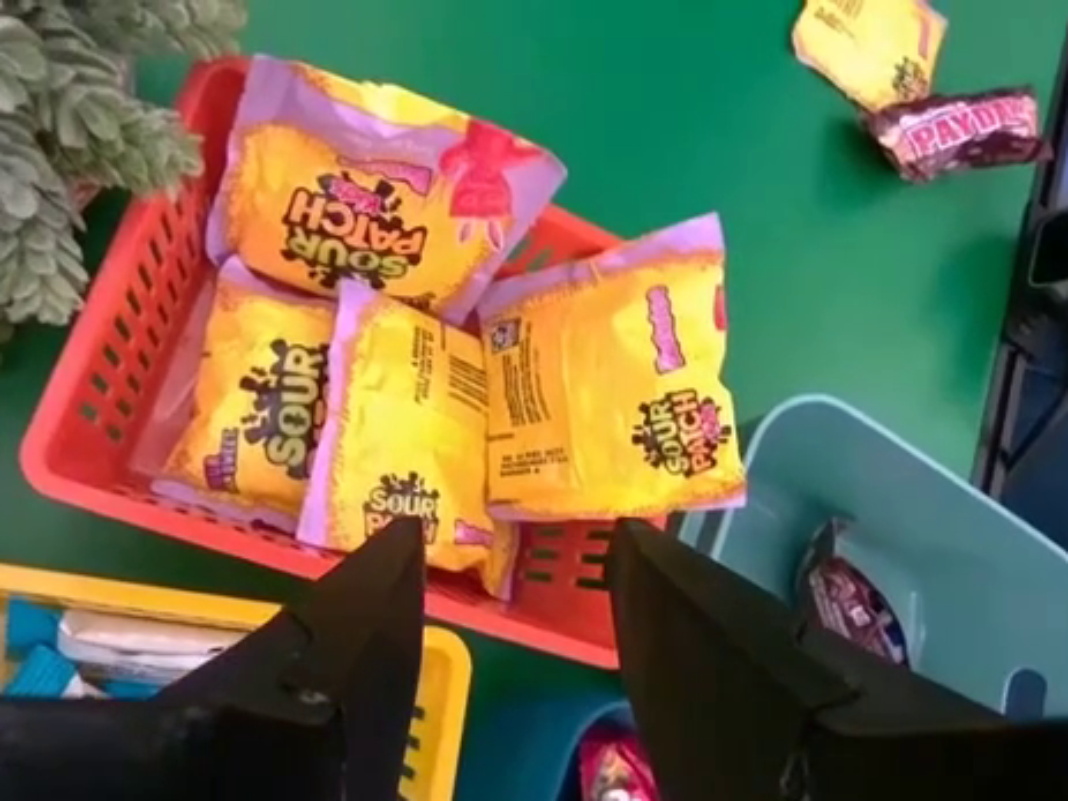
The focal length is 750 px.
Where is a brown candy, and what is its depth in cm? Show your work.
Location: (939, 135)
Opposite edges: (948, 98), (960, 166)
Apparent size = sqrt((960 - 948)**2 + (166 - 98)**2) = 69 px
True size ~ 3.0 cm
Distance = focal length * true size / apparent size = 750 * 3.0 / 69 = 32.6 cm
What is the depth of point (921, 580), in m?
0.287
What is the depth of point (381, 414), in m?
0.208
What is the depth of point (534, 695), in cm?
24.2
